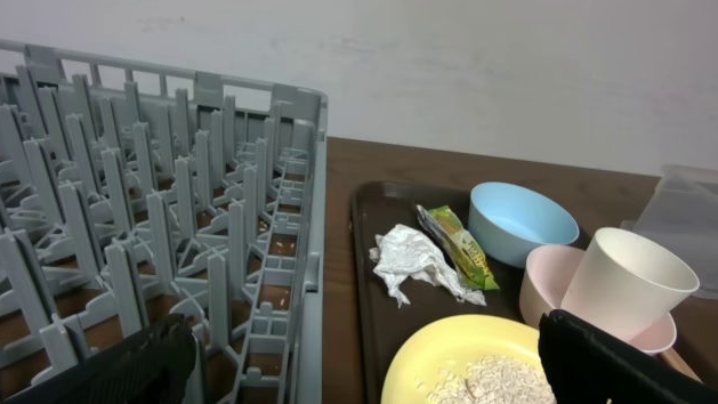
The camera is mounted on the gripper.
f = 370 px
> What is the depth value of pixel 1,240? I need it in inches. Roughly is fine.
About 7 in.
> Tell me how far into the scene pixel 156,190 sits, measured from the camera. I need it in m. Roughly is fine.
About 0.37 m.
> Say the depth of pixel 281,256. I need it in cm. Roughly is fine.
About 33 cm.
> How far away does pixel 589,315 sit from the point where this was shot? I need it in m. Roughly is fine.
About 0.30 m.
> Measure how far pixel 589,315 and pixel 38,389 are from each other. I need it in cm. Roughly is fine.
About 35 cm.
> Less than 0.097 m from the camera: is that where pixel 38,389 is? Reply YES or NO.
YES.
